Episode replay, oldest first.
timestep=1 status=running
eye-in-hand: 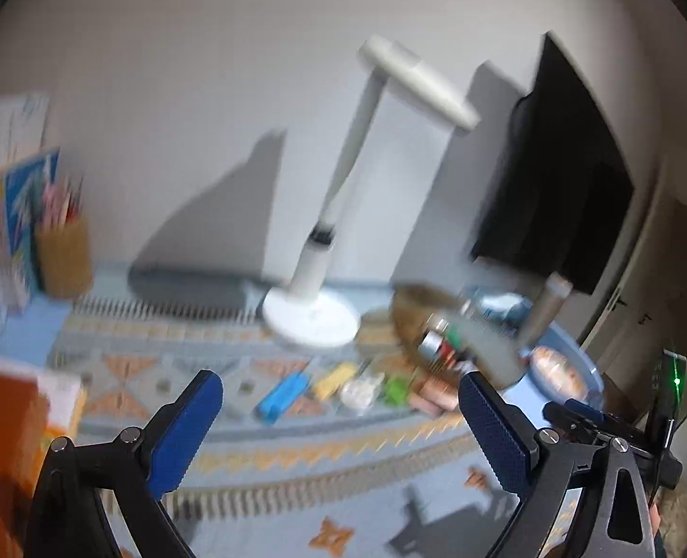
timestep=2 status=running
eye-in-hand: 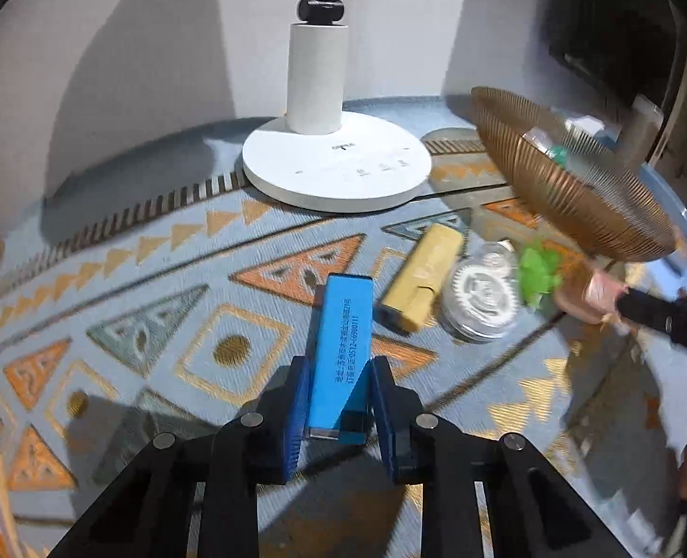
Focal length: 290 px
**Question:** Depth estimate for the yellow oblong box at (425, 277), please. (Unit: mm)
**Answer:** 153

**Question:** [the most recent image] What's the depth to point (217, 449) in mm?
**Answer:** 62

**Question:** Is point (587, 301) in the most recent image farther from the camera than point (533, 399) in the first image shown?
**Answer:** No

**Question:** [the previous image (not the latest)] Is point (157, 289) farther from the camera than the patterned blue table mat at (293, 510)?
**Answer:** Yes

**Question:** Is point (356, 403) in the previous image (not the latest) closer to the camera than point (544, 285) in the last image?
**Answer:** No

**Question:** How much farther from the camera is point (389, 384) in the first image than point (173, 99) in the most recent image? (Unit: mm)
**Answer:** 164

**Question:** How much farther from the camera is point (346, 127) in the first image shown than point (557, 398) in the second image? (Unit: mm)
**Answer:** 304

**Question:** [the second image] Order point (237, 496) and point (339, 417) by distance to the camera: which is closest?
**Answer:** point (237, 496)

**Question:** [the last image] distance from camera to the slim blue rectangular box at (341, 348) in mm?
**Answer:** 123

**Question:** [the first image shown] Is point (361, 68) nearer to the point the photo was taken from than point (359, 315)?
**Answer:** Yes

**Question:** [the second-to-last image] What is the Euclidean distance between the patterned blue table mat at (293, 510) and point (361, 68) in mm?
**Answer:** 579

